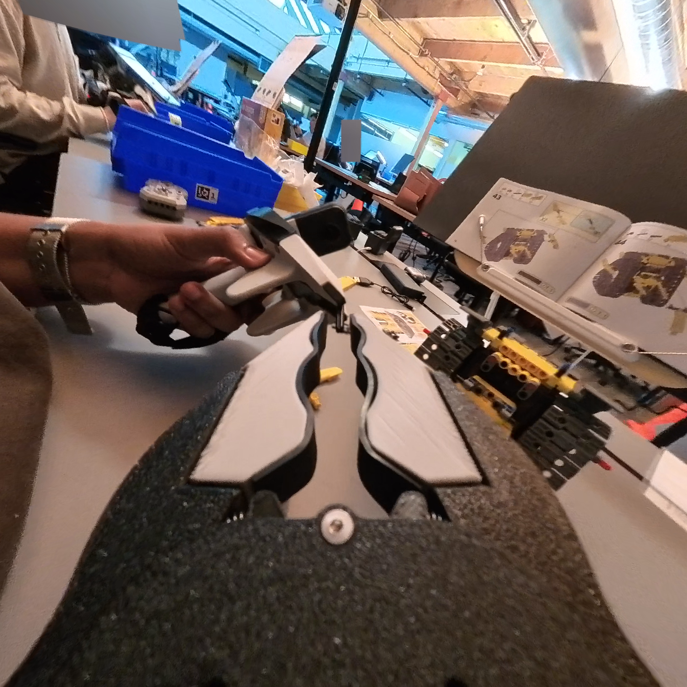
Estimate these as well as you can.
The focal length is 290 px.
how far the surface at (x=591, y=138) from the surface at (x=22, y=468)
Reply in plain English.
About 0.656 m.

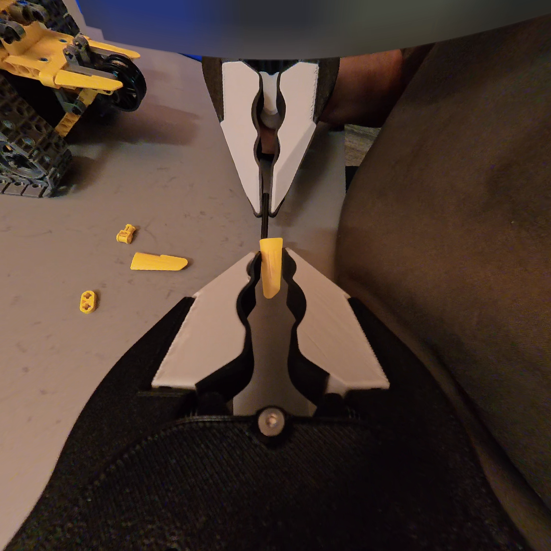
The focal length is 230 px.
how far the surface at (x=96, y=86) from the surface at (x=537, y=531)
Reply in plain English.
About 0.346 m.

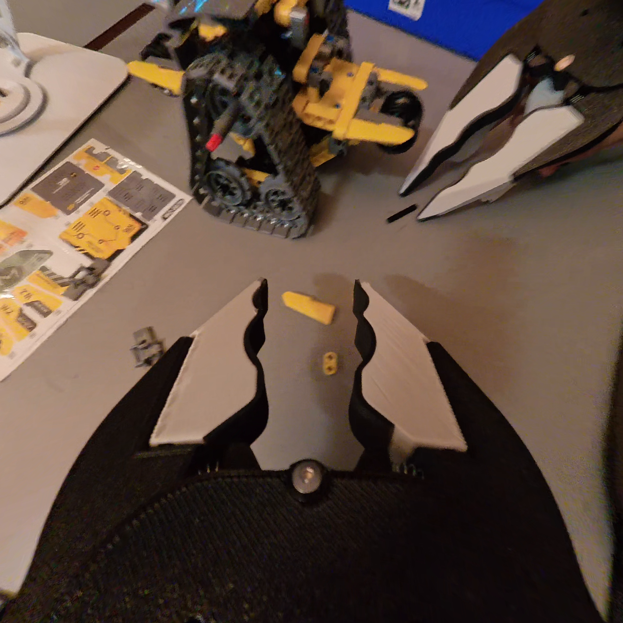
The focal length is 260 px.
how far the surface at (x=582, y=164) from the surface at (x=278, y=152)
Reply in plain English.
About 0.300 m.

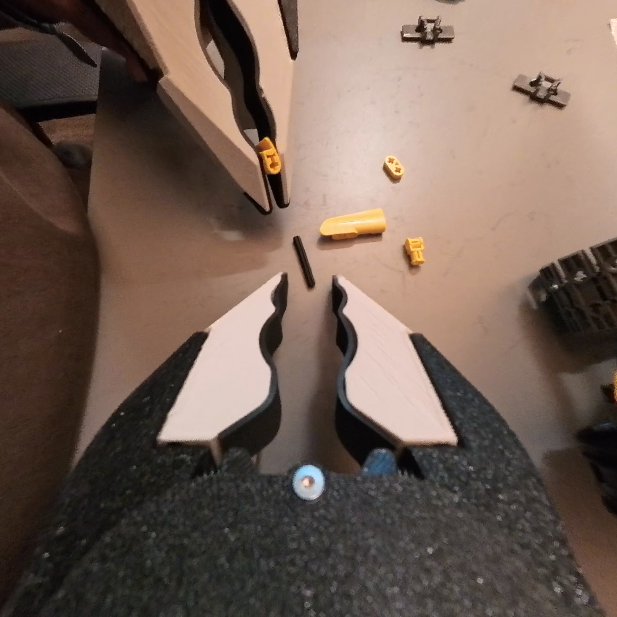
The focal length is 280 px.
how far the surface at (x=467, y=325) from the surface at (x=577, y=78)
Reply in plain English.
About 0.209 m.

